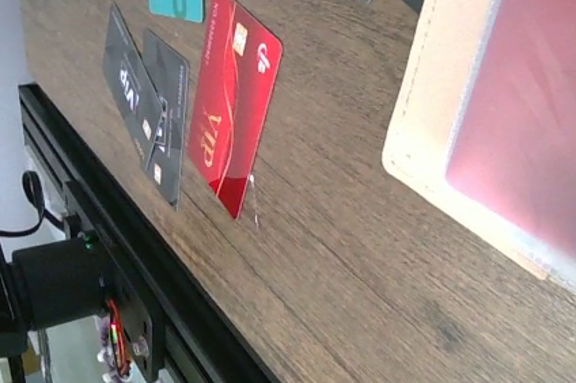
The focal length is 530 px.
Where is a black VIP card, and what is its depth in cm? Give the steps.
Location: (166, 65)
Opposite edges: (165, 42), (165, 197)
Span in pixels = 197 − 42 = 155 px
Real span ≈ 8.5 cm
Depth = focal length × real span / span in pixels = 530 × 8.5 / 155 = 29.1 cm
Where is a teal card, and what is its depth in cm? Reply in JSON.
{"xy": [169, 3], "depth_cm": 25.0}
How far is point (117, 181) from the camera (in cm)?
40.0
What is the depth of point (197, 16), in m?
0.23
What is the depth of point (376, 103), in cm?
15.8
